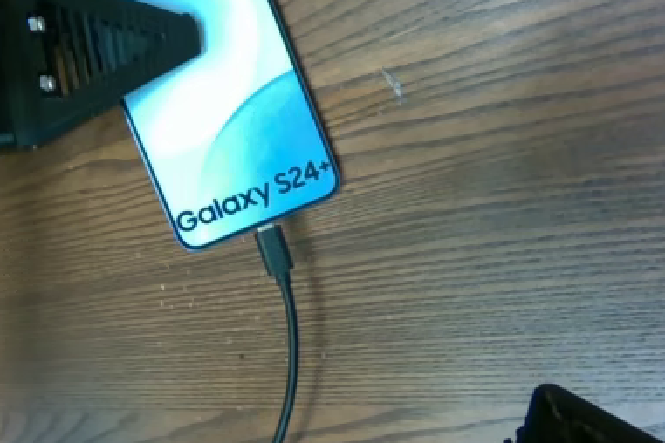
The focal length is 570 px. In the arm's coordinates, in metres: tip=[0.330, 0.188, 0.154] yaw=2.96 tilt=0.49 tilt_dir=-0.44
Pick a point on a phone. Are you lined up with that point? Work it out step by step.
Phone: at (224, 117)
Going straight down, the gripper lands at: (434, 183)
Gap right in the image ≈ -0.093 m
Gap up in the image ≈ 0.021 m
Image right, in the arm's axes = (cos(yaw), sin(yaw)) = (cos(2.96), sin(2.96)) = (-0.984, 0.181)
Image up, in the arm's axes = (-sin(yaw), cos(yaw)) = (-0.181, -0.984)
Move = gap right × image right + gap up × image up = -0.093 × (-0.984, 0.181) + 0.021 × (-0.181, -0.984) = (0.088, -0.037) m
Target = tip + move = (0.330, 0.188) + (0.088, -0.037) = (0.418, 0.151) m
Distance to move = √(0.088² + (-0.037)²) = 0.095 m
Lined up (within 0.02 m)? 0.095 ≥ 0.02, so no
